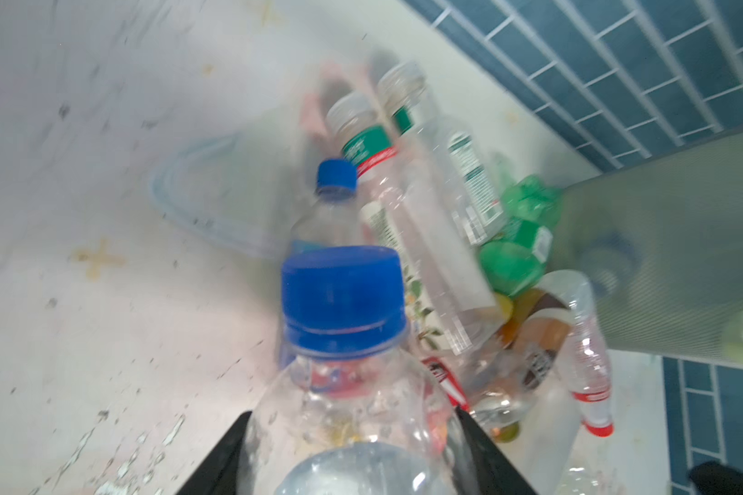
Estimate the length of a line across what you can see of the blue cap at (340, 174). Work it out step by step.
True span ~ 3.0 cm
Opposite edges: (317, 172), (357, 176)
Span in the image = sqrt((357 - 317)**2 + (176 - 172)**2) = 40 px
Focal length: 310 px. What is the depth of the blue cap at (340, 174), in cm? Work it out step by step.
Distance from the camera = focal length * true span / span in the image = 310 * 3.0 / 40 = 23.2 cm
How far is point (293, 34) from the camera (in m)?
0.270
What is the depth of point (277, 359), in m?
0.224
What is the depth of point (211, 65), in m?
0.231
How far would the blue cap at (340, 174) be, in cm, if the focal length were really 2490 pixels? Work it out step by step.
Distance from the camera = focal length * true span / span in the image = 2490 * 3.0 / 40 = 186.8 cm
